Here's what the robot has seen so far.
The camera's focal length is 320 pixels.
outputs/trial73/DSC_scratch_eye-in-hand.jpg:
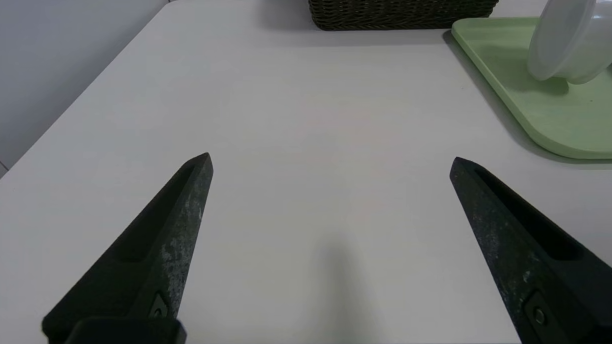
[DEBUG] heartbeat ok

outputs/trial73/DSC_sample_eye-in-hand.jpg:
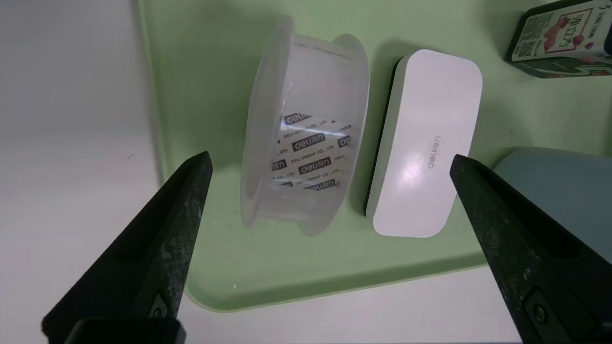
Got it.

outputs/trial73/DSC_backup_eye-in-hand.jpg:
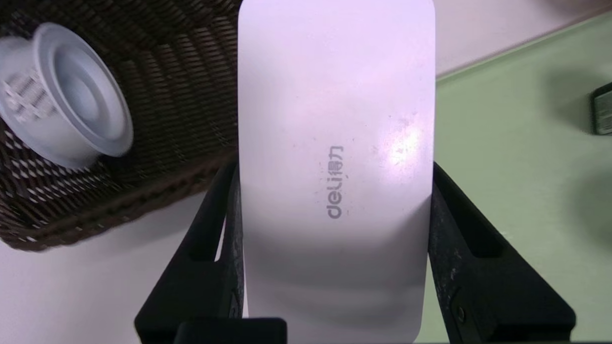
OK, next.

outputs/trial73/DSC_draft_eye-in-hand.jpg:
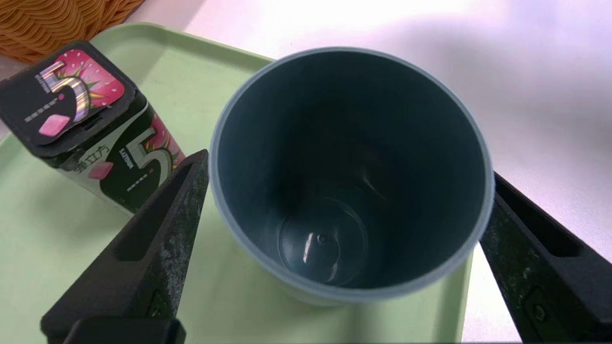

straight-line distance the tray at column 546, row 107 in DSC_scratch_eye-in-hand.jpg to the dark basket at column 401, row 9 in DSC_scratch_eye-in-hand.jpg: 212 mm.
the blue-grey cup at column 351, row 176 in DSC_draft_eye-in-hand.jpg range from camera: 145 mm.
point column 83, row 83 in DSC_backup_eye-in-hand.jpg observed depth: 242 mm.
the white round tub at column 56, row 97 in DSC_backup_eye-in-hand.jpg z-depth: 211 mm.
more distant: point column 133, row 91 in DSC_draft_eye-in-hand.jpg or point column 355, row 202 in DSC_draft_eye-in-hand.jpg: Point column 355, row 202 in DSC_draft_eye-in-hand.jpg.
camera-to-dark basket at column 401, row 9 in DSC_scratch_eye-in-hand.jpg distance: 409 mm.
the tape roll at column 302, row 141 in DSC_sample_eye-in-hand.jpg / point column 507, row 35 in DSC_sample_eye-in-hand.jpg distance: 219 mm.
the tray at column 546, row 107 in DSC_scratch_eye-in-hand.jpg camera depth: 293 mm.
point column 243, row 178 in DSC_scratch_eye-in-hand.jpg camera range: 242 mm.
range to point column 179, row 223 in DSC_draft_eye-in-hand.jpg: 90 mm.
